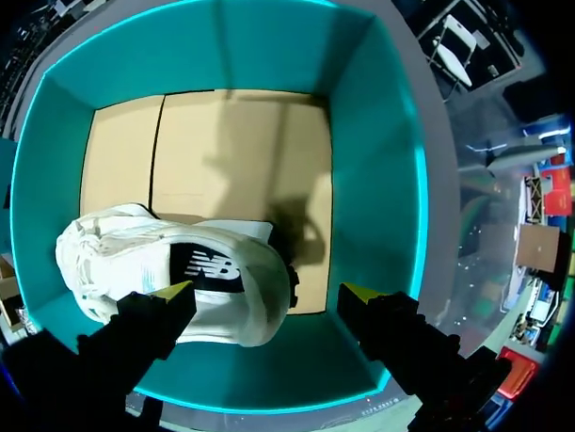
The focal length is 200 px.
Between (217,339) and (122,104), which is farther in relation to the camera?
(122,104)

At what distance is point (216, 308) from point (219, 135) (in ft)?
0.596

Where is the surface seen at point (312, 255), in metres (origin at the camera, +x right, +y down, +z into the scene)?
(0.029, 0.044, 0.221)

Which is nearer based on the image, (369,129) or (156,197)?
(369,129)

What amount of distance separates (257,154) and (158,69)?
0.522ft

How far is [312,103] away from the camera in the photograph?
0.219m

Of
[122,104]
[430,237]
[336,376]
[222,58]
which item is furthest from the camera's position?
[430,237]

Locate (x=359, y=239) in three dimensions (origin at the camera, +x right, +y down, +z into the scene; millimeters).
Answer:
(61, 20, 161)

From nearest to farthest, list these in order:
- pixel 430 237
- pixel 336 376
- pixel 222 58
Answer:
1. pixel 336 376
2. pixel 222 58
3. pixel 430 237

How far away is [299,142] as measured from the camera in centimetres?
21.8

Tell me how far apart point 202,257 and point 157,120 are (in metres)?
0.182

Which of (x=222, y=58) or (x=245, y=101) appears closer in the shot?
(x=222, y=58)

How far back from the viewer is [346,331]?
0.165 metres

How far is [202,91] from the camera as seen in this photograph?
19.8 centimetres

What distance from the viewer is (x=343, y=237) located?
19.5 cm

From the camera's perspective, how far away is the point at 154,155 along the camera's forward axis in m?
0.192

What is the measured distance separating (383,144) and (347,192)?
0.225 feet

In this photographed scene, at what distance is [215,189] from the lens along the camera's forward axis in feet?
0.672

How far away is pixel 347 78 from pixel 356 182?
0.111 m

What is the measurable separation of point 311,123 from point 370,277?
0.590ft

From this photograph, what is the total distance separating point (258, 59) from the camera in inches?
6.04

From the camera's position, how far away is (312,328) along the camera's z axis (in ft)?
0.624

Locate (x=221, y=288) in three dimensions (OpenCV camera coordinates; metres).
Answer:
(-0.059, 0.067, 0.167)
